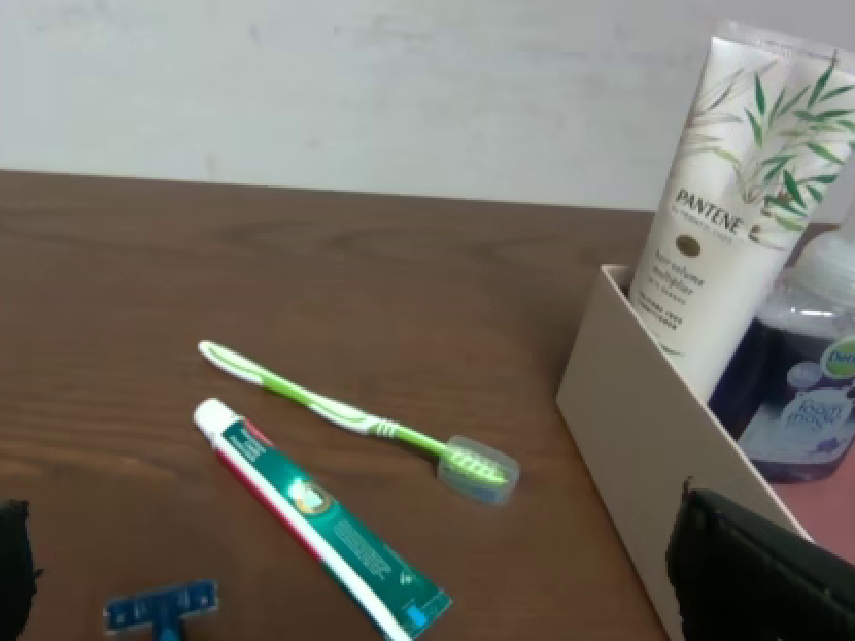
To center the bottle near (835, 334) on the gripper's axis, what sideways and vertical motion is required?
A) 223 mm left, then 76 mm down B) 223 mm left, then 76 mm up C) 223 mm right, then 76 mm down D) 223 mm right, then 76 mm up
C
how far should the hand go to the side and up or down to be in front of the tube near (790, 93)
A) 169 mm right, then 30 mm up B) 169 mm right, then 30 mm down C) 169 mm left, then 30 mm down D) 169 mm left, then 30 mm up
A
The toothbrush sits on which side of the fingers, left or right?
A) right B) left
A
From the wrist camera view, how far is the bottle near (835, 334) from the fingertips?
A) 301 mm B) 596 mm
A
